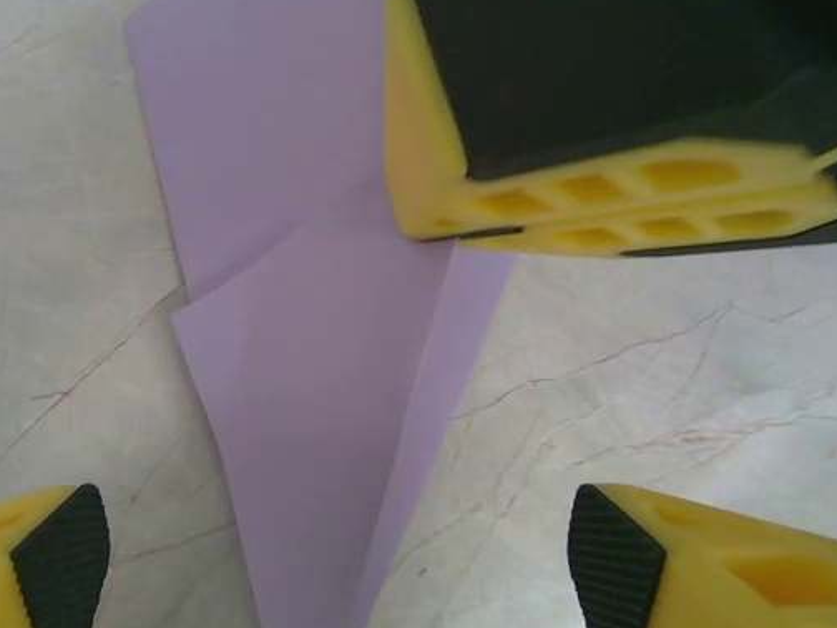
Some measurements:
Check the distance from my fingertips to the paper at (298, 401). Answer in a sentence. The distance separating the paper at (298, 401) from the fingertips is 5.6 cm.
